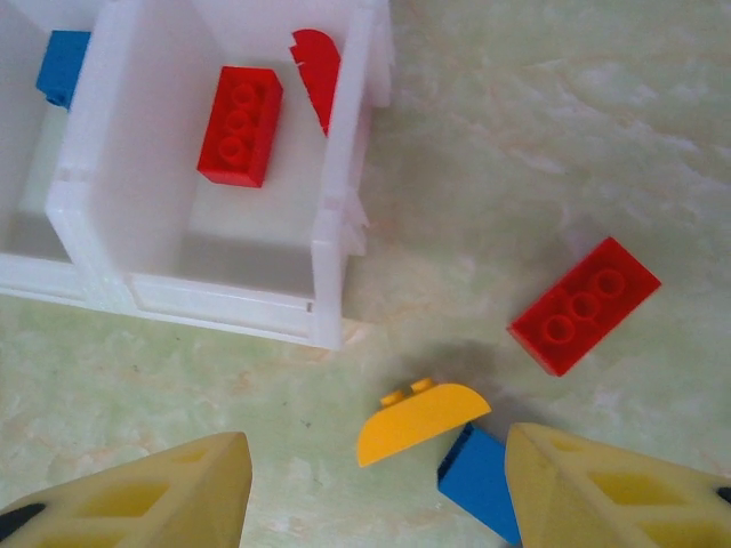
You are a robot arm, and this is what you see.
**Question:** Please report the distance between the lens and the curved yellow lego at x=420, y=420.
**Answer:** It's 7.8 inches away.

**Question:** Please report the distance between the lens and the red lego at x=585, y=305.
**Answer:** It's 8.2 inches away.

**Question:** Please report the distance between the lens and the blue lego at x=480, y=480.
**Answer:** It's 7.5 inches away.

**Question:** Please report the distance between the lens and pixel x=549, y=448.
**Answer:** It's 3.0 inches away.

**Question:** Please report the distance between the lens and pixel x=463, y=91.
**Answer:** It's 10.1 inches away.

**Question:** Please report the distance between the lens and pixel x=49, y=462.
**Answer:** It's 9.9 inches away.

